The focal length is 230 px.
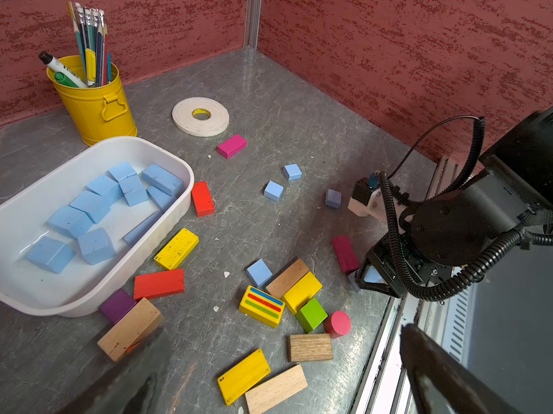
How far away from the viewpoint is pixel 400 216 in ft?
0.962

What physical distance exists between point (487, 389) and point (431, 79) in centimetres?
72.0

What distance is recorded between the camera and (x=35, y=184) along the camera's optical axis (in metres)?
0.313

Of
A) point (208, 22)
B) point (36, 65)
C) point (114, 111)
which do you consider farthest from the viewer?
point (208, 22)

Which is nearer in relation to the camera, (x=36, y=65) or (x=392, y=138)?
(x=36, y=65)

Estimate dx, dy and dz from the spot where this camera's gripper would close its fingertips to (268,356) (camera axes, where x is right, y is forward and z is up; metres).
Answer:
(-0.014, 0.218, -0.138)

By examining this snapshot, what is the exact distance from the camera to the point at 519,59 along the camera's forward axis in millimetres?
473

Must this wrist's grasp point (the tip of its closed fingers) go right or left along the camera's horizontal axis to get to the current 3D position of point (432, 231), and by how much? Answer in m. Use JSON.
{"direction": "right", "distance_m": 0.140}

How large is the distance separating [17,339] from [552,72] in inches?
38.37

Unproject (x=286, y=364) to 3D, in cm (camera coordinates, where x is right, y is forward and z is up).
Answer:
(1.4, 31.3, -19.7)

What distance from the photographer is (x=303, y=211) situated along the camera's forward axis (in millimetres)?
458

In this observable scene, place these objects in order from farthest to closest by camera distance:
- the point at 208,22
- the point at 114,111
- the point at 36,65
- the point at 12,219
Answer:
the point at 208,22 → the point at 36,65 → the point at 114,111 → the point at 12,219

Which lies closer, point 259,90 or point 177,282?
point 177,282

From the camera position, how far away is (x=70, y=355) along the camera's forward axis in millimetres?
280

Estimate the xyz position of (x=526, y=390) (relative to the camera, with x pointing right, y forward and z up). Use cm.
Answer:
(39.3, 35.1, -26.9)

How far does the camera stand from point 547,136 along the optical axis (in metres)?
0.180

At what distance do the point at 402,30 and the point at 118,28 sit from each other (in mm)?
652

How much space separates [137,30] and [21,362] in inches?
23.23

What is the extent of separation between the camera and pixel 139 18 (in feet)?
1.697

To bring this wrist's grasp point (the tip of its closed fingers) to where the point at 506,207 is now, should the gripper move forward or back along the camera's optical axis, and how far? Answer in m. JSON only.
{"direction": "forward", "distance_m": 0.080}

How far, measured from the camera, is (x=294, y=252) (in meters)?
0.405

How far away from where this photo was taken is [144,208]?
0.394 metres

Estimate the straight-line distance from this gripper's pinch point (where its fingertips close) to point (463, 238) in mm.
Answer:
183

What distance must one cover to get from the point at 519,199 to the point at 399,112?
57.2 centimetres

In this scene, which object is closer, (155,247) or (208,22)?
(155,247)

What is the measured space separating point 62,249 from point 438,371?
40.5 centimetres

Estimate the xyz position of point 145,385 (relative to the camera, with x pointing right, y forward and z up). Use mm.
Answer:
(-45, 83, -58)
